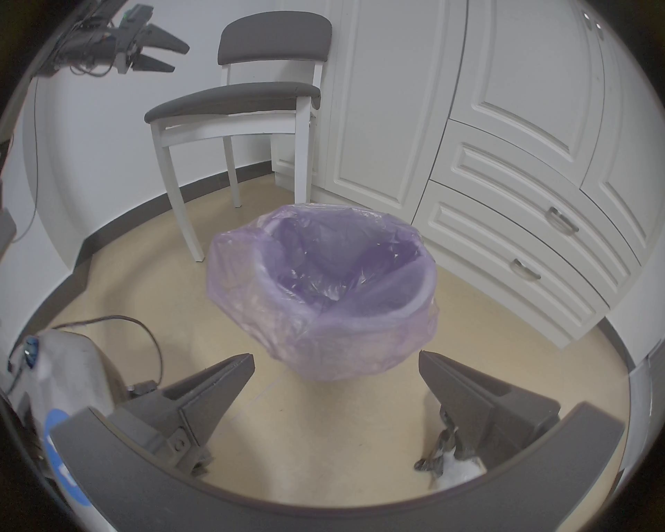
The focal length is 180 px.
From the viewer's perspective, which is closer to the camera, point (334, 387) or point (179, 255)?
point (334, 387)

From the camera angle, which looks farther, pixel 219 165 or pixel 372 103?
pixel 219 165

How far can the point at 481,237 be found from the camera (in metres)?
0.437

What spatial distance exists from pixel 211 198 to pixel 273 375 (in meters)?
0.933

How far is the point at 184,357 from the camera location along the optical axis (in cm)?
29.3

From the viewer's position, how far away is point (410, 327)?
0.159 metres

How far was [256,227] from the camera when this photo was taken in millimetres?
234

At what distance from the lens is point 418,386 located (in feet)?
1.017

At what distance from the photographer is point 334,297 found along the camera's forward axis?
1.110ft

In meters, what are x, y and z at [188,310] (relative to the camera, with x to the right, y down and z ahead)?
(-0.363, 0.112, 0.373)

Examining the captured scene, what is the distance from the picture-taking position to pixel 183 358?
29.0 cm

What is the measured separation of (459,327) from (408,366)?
8.18 inches

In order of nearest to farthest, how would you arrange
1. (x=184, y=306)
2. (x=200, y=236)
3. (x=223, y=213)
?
(x=184, y=306), (x=200, y=236), (x=223, y=213)

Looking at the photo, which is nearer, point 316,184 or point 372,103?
point 372,103

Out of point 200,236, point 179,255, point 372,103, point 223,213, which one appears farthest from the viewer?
point 223,213

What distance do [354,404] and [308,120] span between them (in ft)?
1.748

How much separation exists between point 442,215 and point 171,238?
38.72 inches

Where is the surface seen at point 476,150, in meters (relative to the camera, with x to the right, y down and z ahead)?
(0.373, -0.299, 0.336)

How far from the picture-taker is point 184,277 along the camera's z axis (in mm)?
443

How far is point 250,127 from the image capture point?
0.887 feet

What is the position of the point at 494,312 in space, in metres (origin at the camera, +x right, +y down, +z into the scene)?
(0.534, 0.151, 0.460)

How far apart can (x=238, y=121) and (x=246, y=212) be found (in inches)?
20.15

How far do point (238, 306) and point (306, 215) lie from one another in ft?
0.595
